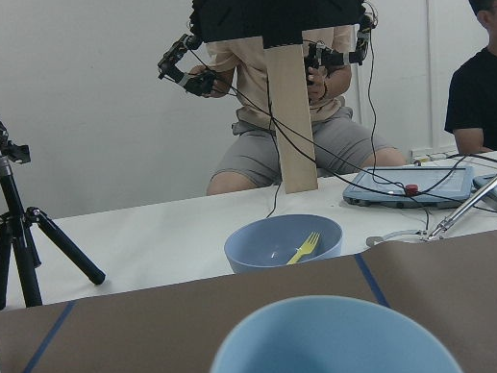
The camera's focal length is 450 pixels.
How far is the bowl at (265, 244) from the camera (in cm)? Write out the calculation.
Physical size ≈ 19.5 cm
Opposite edges: (225, 250), (342, 230)
Size in pixels = √((342 − 225)² + (250 − 230)²) = 119 px
Distance = focal length × physical size / size in pixels = 450 × 19.5 / 119 = 73.7 cm
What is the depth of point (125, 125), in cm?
236.3
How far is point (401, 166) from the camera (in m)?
1.22
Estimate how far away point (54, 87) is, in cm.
225.3
